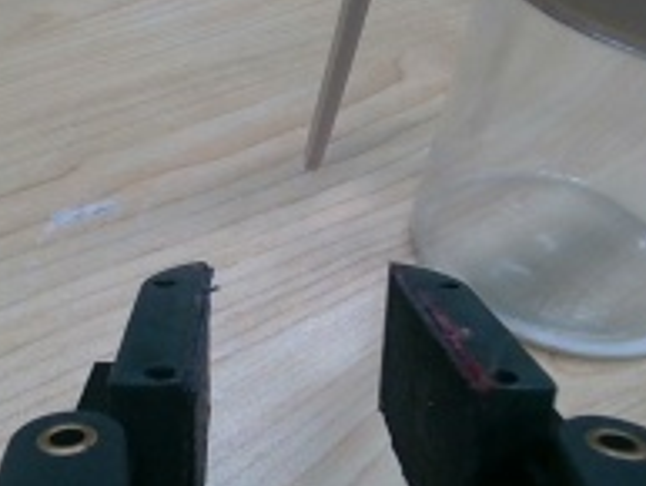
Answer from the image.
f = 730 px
Operator: depth from camera for the spot at column 557, row 279
Robot: About 170 mm.
Operator: how far between the spot at column 607, row 199 and the spot at column 557, row 279
Robot: About 23 mm.
Operator: From the camera's point of view, which is nearer: the spot at column 155, row 320 or the spot at column 212, row 68?
Robot: The spot at column 155, row 320.
Operator: I wonder if the spot at column 607, row 199 is further away from the camera than the spot at column 35, row 470. Yes or no?
Robot: Yes.
